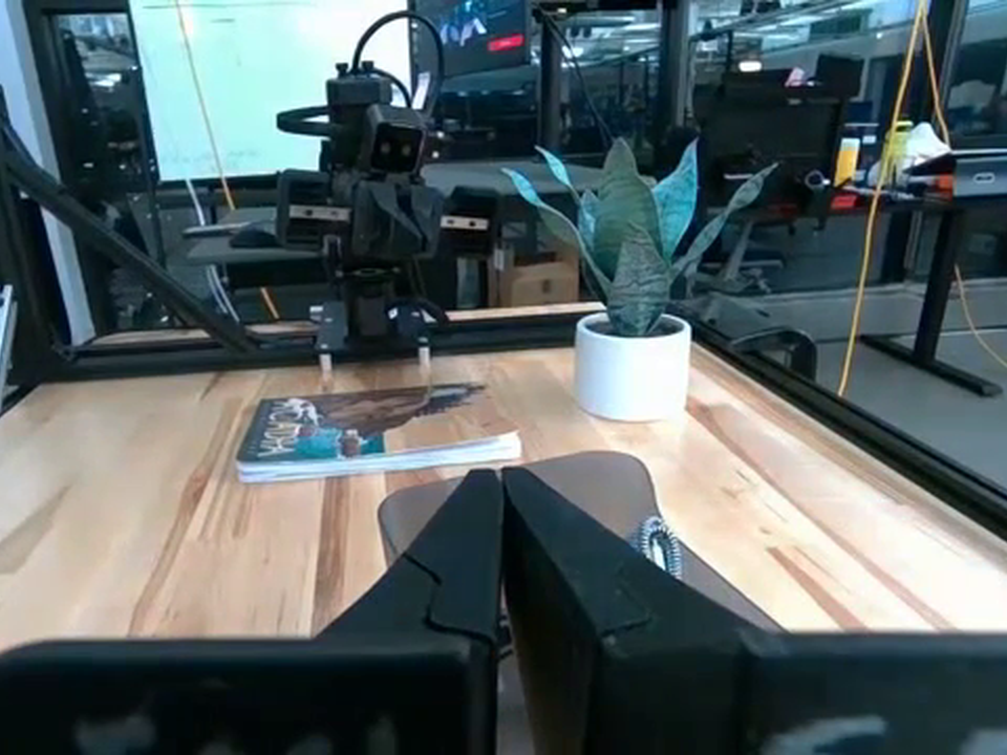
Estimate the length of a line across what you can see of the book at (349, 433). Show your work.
Real size: about 21.0 cm
Edge pixels: (242, 442), (505, 421)
Apparent size = sqrt((505 - 242)^2 + (442 - 421)^2) = 264 px
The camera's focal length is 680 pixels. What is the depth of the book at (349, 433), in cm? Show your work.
Depth = focal length * real size / apparent size = 680 * 21.0 / 264 = 54.1 cm
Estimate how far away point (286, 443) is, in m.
0.534
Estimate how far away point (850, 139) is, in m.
2.363
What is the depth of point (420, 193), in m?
0.552
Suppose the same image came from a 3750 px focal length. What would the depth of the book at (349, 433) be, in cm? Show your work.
Depth = focal length * real size / apparent size = 3750 * 21.0 / 264 = 298.3 cm
